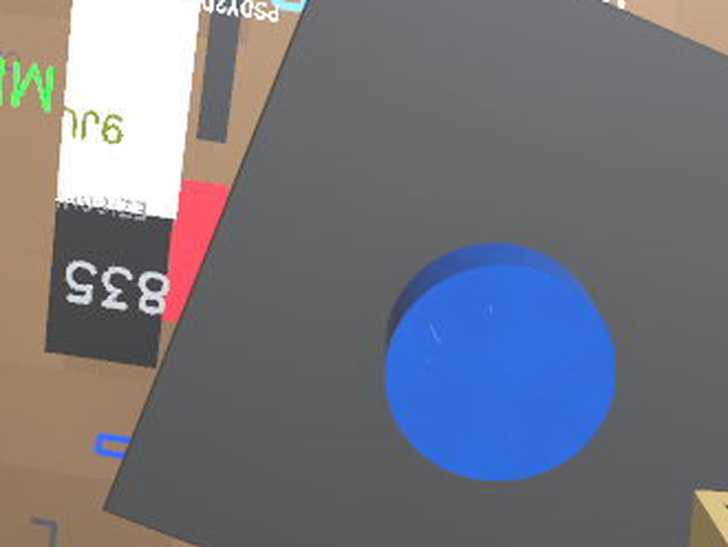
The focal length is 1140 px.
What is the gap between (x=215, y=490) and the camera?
304 mm

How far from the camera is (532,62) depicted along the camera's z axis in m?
0.27

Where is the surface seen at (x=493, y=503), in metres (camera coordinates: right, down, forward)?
(0.034, 0.061, 0.303)

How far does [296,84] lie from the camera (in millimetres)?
273

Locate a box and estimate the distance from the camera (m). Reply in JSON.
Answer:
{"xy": [590, 168], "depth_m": 0.278}

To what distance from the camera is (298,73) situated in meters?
0.27

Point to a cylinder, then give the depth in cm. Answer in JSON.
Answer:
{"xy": [497, 362], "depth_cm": 27.1}

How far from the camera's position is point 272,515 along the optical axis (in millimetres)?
305

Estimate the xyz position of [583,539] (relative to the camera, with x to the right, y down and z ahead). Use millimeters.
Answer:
(59, 71, 306)

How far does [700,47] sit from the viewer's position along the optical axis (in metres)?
0.27

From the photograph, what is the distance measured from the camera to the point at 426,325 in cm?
26.8

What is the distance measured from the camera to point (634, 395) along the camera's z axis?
0.965 feet
